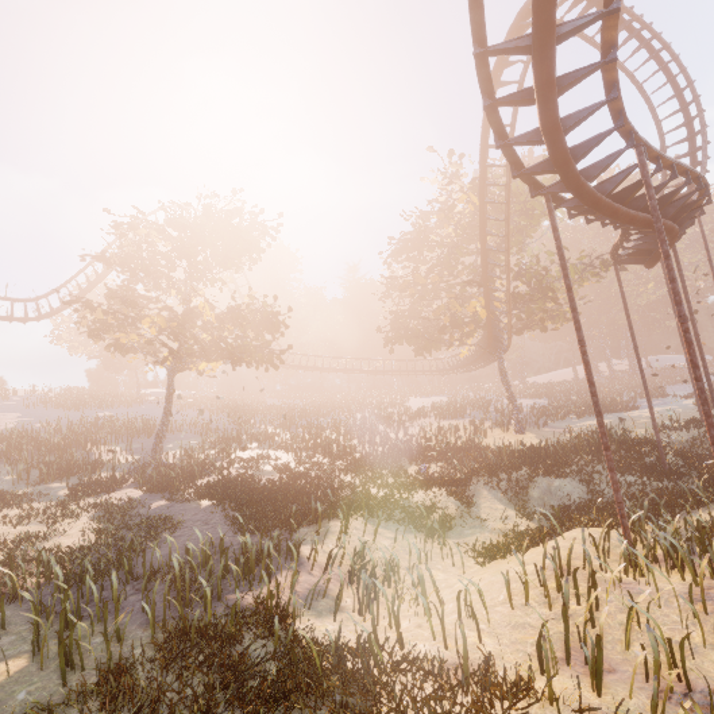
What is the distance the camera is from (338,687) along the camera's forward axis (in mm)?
6679

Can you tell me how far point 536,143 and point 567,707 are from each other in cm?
955

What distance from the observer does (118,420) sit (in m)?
35.5

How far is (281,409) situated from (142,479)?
2496 cm

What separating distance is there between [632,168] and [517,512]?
12287mm

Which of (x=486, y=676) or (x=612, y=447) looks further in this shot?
(x=612, y=447)

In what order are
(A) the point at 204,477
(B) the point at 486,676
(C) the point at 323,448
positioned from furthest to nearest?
(C) the point at 323,448, (A) the point at 204,477, (B) the point at 486,676

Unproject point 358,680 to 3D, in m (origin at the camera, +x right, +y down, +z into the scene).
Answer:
(0.02, 4.99, 6.41)

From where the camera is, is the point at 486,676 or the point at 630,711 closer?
the point at 630,711

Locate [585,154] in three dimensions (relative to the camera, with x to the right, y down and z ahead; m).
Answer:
(4.71, -4.15, 9.13)

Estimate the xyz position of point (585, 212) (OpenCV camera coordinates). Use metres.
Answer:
(6.01, -3.76, 11.58)

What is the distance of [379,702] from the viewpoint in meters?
6.10

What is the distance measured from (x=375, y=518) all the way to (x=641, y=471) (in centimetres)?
1144

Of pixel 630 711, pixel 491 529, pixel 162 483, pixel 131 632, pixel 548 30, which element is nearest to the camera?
pixel 630 711

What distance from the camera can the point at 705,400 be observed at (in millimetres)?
8941

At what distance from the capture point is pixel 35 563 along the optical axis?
12199 mm

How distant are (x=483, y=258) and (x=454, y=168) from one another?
12.6 m

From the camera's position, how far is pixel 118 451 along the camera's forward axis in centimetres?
2801

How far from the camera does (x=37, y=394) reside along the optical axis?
5192 centimetres

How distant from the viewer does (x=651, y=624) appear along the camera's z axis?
24.5 ft

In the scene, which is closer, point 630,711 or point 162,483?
point 630,711

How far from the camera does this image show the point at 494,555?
13.0 meters

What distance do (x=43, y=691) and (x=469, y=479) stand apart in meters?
15.6
